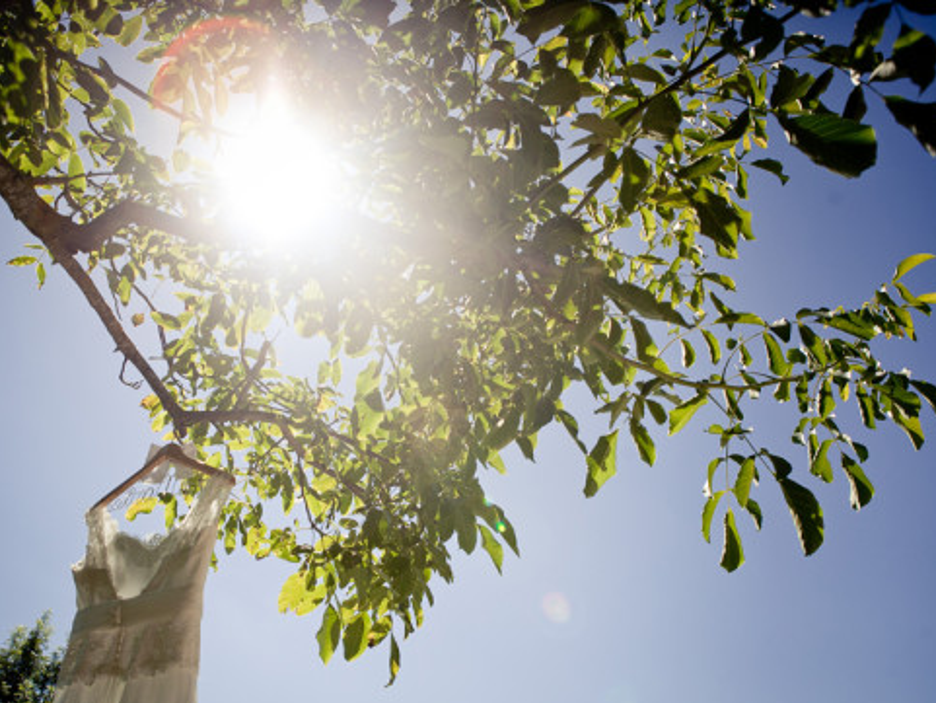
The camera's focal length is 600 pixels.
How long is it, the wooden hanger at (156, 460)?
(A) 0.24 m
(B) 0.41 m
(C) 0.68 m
B

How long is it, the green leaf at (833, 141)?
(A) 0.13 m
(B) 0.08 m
A

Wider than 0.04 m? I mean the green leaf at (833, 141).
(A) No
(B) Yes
B

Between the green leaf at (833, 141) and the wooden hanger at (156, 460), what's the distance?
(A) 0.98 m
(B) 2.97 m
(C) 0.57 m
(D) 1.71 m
D

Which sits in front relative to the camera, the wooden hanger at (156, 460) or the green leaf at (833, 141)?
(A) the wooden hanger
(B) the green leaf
B

